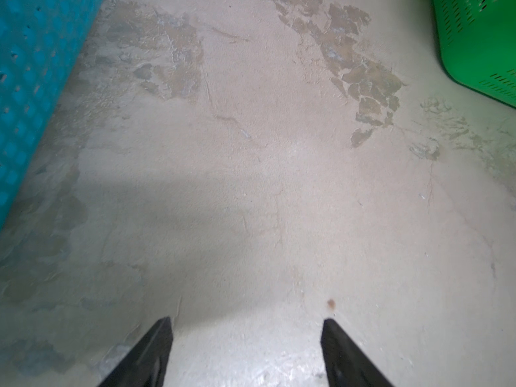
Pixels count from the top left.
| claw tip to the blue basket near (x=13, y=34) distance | 0.14 m |
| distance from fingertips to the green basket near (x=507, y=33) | 0.34 m |
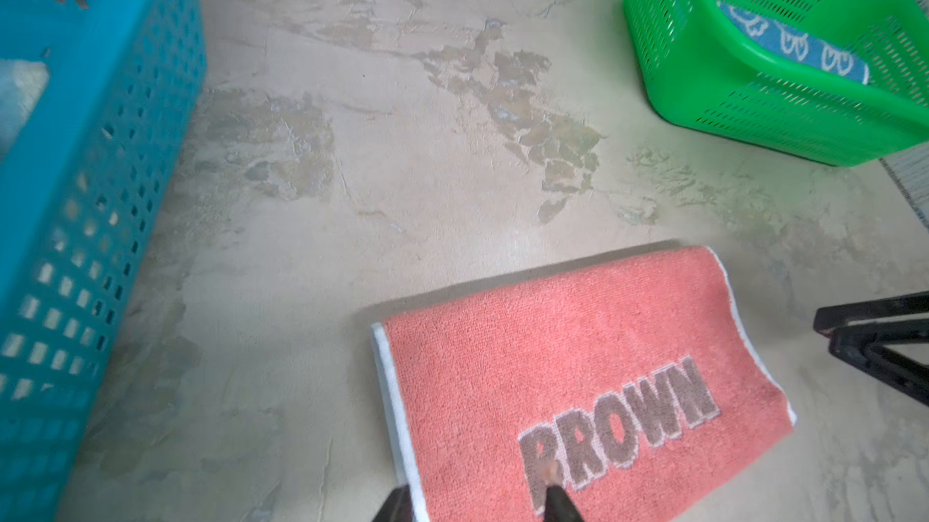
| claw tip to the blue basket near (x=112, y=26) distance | 0.17 m |
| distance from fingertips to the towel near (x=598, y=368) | 0.15 m |
